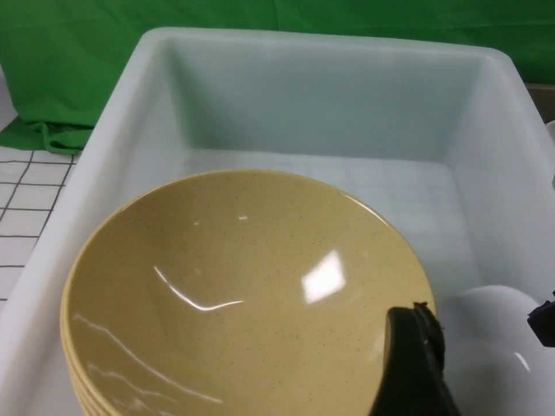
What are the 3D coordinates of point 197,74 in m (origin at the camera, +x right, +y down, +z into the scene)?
(-0.091, -0.152, 0.605)

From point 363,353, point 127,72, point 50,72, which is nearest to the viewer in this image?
point 363,353

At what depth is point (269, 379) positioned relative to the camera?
0.362 m

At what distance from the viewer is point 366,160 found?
66.6 cm

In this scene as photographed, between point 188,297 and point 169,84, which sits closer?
point 188,297

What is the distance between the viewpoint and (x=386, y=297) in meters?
0.361

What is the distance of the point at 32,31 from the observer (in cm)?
59.7

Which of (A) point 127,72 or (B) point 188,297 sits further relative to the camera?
(A) point 127,72

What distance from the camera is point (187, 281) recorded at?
397mm

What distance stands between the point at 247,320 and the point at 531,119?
32.9 centimetres

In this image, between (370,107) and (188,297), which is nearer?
(188,297)

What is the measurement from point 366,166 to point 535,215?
0.821ft

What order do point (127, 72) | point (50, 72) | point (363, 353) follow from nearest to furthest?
point (363, 353), point (127, 72), point (50, 72)

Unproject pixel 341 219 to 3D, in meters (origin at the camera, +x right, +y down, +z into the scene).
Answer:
(0.050, 0.009, 0.400)

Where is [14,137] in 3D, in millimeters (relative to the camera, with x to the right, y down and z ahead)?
(-329, -89, 683)

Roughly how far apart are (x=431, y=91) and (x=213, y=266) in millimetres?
353

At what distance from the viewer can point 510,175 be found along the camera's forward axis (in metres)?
0.496

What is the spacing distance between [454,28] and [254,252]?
1.247ft

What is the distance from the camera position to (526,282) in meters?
0.448

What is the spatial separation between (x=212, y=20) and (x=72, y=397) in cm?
42.0

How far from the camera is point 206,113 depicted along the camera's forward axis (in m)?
0.640

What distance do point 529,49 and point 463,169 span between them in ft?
0.543

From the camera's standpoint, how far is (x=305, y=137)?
656 millimetres
